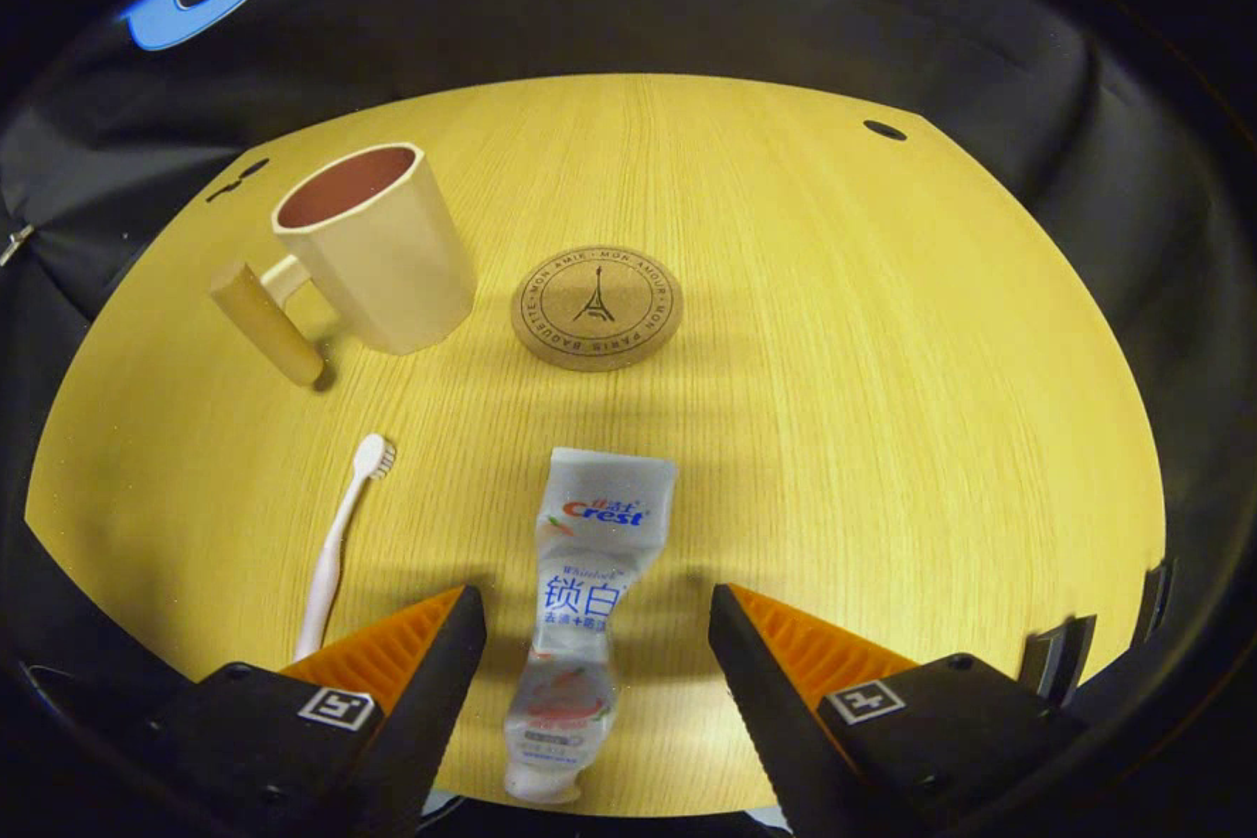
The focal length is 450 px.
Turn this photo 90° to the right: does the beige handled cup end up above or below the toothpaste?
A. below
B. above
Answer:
B
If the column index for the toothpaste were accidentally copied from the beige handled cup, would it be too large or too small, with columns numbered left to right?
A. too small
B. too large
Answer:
A
